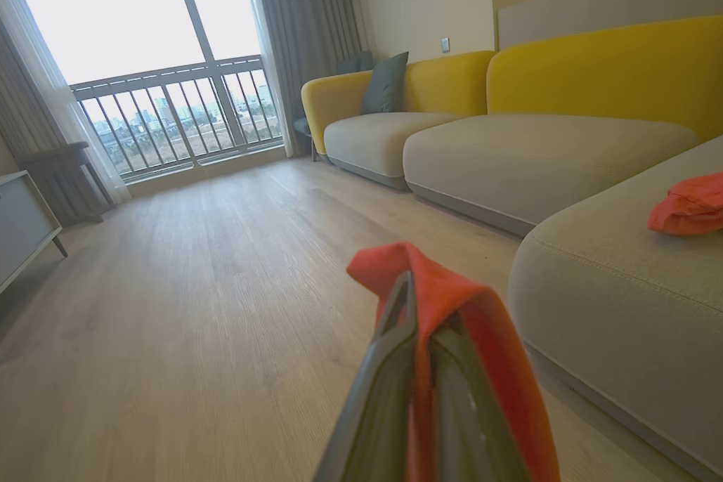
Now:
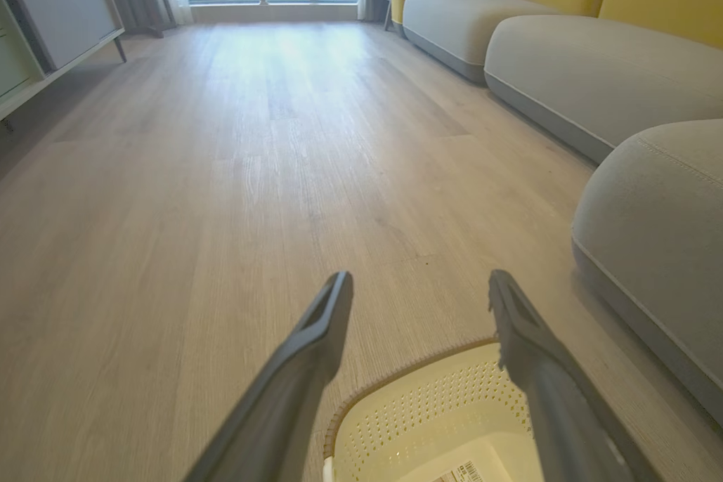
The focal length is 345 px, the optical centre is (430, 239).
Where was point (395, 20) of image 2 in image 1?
[320, 152]
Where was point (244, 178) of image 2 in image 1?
[195, 354]
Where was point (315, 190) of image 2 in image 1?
[269, 345]
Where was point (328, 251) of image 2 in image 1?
[290, 412]
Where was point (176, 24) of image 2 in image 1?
[115, 204]
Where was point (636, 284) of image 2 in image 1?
[580, 366]
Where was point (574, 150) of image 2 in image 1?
[504, 230]
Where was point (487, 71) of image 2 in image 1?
[408, 180]
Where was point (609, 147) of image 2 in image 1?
[527, 225]
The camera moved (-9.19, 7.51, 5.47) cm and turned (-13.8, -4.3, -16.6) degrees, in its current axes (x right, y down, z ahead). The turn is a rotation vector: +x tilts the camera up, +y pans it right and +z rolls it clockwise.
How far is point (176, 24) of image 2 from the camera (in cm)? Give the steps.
Match in image 1: (115, 204)
Lens distortion: too large to triangulate
Depth ≈ 270.2 cm
